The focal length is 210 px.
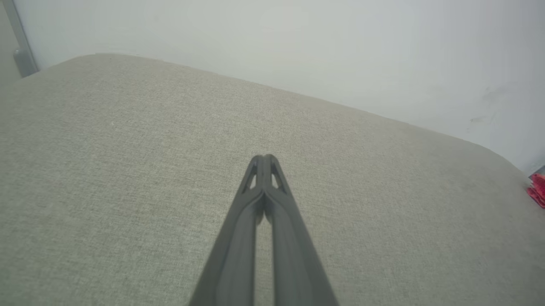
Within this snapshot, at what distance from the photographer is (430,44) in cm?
55.3

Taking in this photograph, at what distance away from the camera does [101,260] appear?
14.7cm

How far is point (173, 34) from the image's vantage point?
1.855 feet

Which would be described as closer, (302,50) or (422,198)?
(422,198)

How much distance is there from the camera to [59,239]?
0.487 feet

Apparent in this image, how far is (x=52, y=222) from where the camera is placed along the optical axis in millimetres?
155

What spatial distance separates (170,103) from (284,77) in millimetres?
401

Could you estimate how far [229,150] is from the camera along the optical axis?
256mm

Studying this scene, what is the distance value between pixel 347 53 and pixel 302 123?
359 mm

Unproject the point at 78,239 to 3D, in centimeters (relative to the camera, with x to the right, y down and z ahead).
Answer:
(-14.4, 7.0, 15.2)

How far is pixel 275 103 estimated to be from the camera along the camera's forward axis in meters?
0.389

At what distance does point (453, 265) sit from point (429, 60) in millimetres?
587

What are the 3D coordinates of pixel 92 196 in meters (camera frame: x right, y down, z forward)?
(-0.154, 0.043, 0.177)

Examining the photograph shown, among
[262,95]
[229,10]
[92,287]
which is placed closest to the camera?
[92,287]

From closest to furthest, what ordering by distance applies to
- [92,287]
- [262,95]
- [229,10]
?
[92,287]
[262,95]
[229,10]

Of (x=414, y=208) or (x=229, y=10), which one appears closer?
(x=414, y=208)

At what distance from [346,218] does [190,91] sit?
1.002 feet

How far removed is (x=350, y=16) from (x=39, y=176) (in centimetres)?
65.0

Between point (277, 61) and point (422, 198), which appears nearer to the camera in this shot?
point (422, 198)

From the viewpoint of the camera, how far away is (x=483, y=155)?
470 millimetres

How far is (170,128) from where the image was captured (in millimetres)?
261

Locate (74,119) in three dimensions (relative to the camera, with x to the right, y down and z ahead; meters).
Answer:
(-0.232, -0.034, 0.241)
